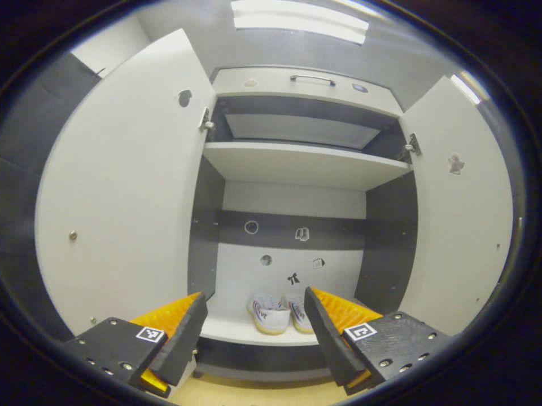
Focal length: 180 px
Looking at the spot at pixel (287,277) and the spot at pixel (242,106), what sits nearer the lens is the spot at pixel (242,106).
Looking at the spot at pixel (136,216) and the spot at pixel (336,284), what sits nearer the lens is the spot at pixel (136,216).
Looking at the spot at pixel (250,147) and the spot at pixel (293,123), what sits nearer the lens is the spot at pixel (250,147).
The distance between the lens and the spot at pixel (401,173) is 38 cm.
